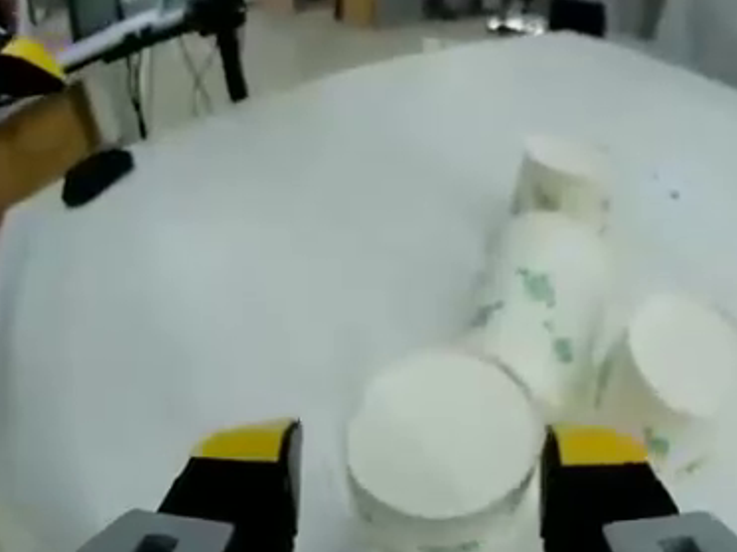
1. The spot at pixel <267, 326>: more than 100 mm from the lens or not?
Yes
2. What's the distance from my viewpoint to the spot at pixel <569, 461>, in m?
Looks like 0.084 m.
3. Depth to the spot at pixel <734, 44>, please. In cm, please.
Close to 51.9 cm.
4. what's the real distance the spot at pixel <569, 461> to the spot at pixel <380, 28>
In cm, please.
Somewhere around 492.2 cm.
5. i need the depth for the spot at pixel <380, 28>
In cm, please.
Close to 413.7 cm.
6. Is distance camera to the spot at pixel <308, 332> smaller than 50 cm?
Yes
